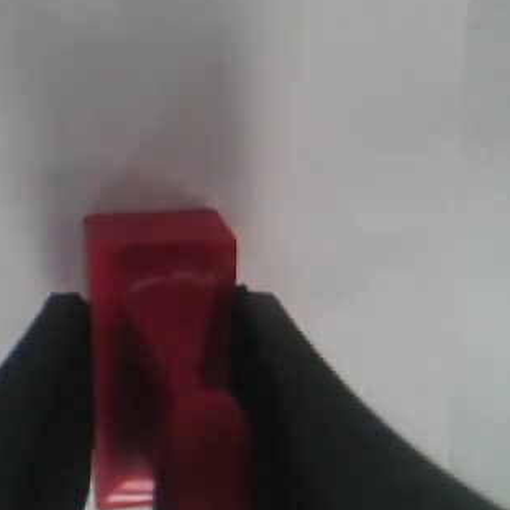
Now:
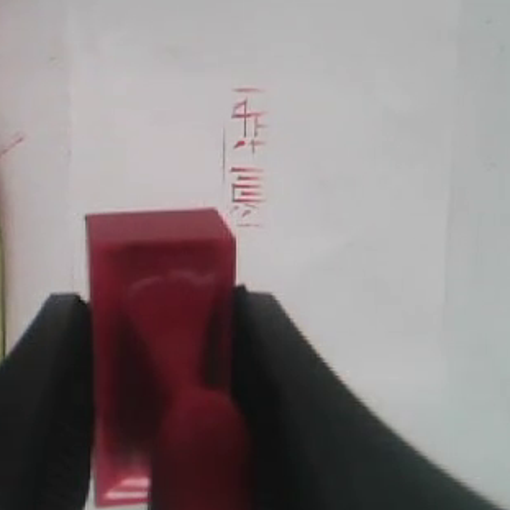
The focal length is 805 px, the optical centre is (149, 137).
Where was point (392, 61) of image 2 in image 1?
[386, 170]
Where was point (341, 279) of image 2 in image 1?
out of view
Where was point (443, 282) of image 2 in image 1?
hidden
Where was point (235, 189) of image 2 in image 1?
hidden
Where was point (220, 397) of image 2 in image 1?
on the gripper
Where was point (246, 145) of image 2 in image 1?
hidden
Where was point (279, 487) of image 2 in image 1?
on the gripper
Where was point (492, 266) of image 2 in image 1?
out of view
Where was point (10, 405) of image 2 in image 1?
on the gripper
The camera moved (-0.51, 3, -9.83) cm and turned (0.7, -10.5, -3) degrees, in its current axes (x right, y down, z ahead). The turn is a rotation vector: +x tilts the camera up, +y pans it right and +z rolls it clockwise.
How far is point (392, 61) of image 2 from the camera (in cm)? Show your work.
Same point in image 1: (386, 170)
Lens distortion: small
With the camera's turn undone = (386, 170) rotated by (-0.7, 10.5, 3) degrees = (555, 200)
Shift in x = 555 - 392 = 163 px
Pixels from centre = 555 - 149 = 406 px
Depth = (focal length × move right - pixels from centre × move ahead) / shift = (805 × (-0.51) - 406 × (-9.83)) / 163 = (-410.55 - (-3990.98)) / 163 = 3580.43 / 163 = 22.0 cm
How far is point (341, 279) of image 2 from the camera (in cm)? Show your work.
Same point in image 1: out of view, so can't triangulate
Depth by eye ≈ 23.0 cm
